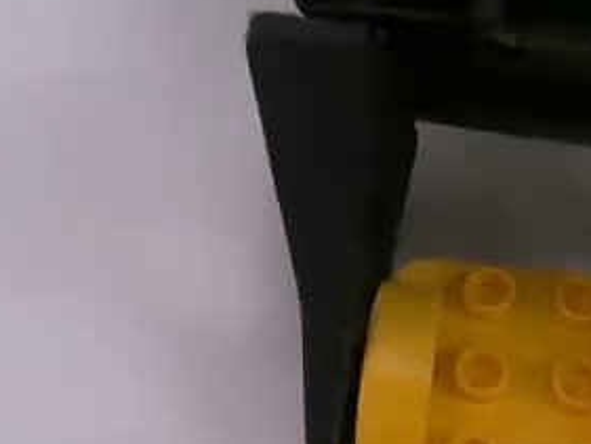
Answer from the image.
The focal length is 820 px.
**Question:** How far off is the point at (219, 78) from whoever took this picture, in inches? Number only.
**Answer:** 8.5

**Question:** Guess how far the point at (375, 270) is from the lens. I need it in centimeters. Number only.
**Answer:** 13.6

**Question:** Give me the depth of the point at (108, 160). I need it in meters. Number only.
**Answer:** 0.205

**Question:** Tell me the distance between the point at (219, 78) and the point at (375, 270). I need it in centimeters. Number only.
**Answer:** 9.7

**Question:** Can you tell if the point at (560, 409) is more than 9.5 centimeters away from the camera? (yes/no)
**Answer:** yes

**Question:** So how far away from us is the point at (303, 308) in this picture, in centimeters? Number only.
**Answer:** 13.3

